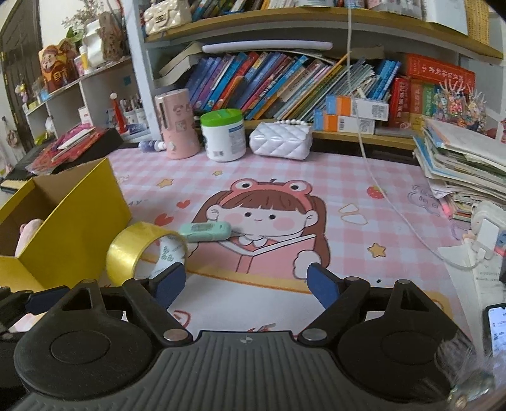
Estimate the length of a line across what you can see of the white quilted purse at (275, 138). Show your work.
Actual size ≈ 13.0 cm
Edge pixels: (249, 136), (312, 141)
Apparent size = √((312 − 249)² + (141 − 136)²) = 63 px
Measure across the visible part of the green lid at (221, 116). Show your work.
Actual size ≈ 8.9 cm
Edge pixels: (200, 120), (242, 114)
Apparent size = √((242 − 200)² + (120 − 114)²) = 42 px
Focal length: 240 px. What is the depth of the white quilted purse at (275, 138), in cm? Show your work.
Depth = focal length × actual size / apparent size = 240 × 13.0 / 63 = 49.5 cm
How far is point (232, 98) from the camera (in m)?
0.59
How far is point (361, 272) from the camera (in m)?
0.25
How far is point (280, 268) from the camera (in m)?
0.27
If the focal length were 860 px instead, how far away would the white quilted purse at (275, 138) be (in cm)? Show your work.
Depth = focal length × actual size / apparent size = 860 × 13.0 / 63 = 177.5 cm
